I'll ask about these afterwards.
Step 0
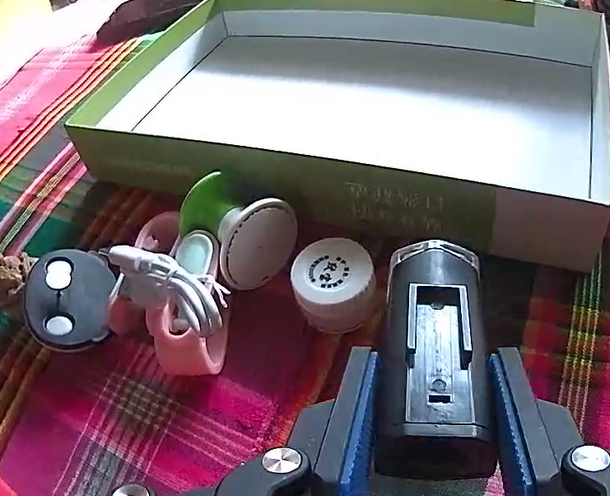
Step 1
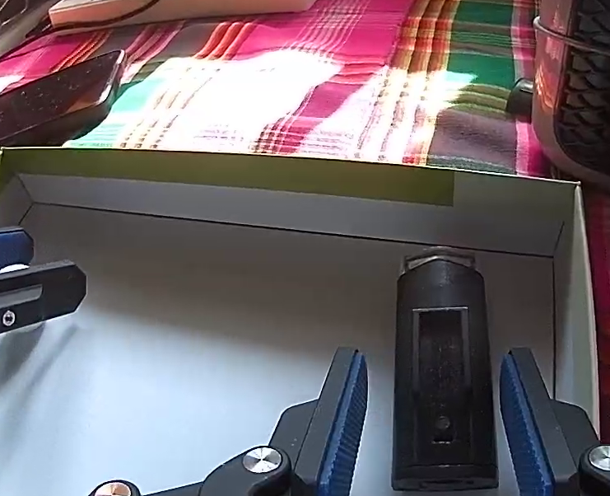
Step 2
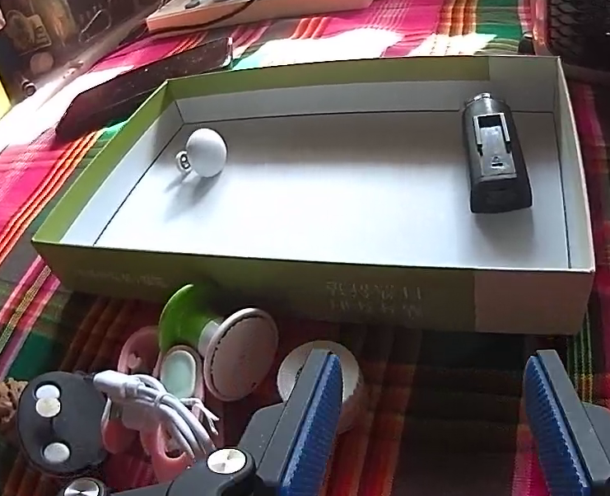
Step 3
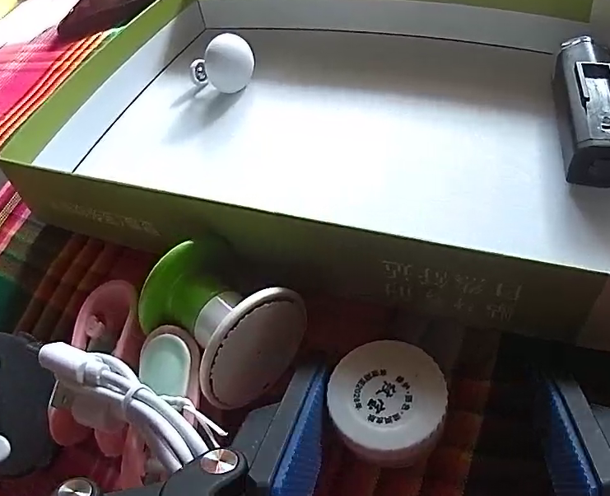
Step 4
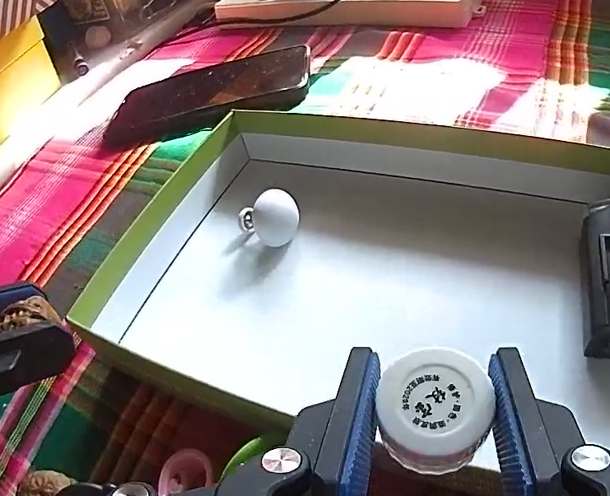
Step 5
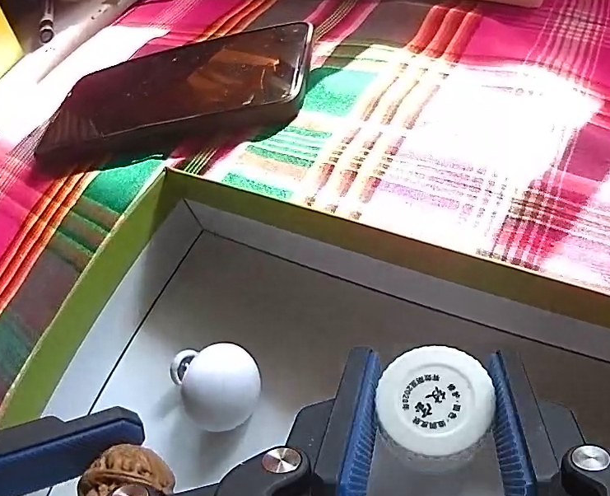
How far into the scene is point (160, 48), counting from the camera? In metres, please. about 0.305 meters
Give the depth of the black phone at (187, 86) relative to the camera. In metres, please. about 0.246 meters
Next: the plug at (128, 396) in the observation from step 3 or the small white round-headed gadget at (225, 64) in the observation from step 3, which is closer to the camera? the plug
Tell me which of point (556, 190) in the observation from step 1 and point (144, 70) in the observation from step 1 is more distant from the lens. point (144, 70) in the observation from step 1
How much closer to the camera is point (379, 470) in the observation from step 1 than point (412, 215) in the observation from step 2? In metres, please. 0.092 meters
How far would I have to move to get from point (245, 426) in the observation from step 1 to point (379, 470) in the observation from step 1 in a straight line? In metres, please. about 0.041 meters
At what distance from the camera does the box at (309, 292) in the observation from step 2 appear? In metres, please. about 0.176 meters
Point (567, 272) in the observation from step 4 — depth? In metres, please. about 0.190 meters
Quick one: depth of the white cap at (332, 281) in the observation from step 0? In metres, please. about 0.158 meters
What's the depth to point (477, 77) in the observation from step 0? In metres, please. about 0.241 meters
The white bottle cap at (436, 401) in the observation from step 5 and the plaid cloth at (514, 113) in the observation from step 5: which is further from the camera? the plaid cloth
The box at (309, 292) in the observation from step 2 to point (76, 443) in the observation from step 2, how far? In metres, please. about 0.106 meters
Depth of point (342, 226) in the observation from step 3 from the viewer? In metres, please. about 0.112 meters
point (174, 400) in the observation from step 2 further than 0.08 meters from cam yes
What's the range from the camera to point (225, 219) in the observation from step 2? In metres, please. about 0.249 meters
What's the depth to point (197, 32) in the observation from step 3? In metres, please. about 0.261 meters
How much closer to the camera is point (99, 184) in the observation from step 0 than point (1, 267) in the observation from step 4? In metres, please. 0.053 meters
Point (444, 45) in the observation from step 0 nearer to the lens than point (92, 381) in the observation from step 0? no
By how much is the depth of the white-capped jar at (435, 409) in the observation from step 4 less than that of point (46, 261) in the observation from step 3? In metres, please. 0.079 meters
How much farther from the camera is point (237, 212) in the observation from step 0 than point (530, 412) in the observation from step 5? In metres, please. 0.091 meters
